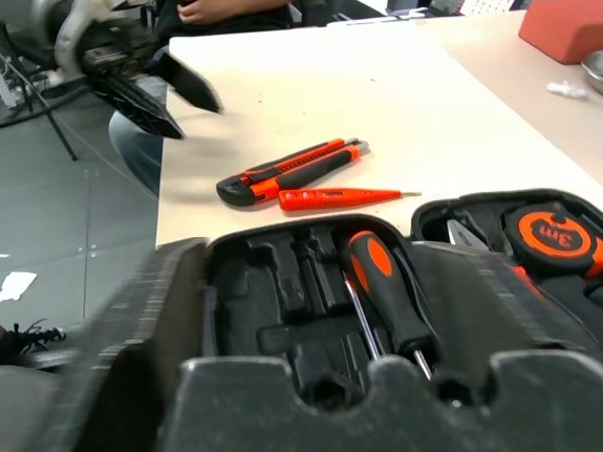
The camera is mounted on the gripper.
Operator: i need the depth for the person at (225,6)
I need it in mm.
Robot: 927 mm or so.
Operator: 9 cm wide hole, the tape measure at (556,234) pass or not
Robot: Yes.
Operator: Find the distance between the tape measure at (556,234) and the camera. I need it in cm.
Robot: Estimated at 27.4 cm.
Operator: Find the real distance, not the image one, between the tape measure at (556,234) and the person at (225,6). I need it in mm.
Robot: I get 889 mm.
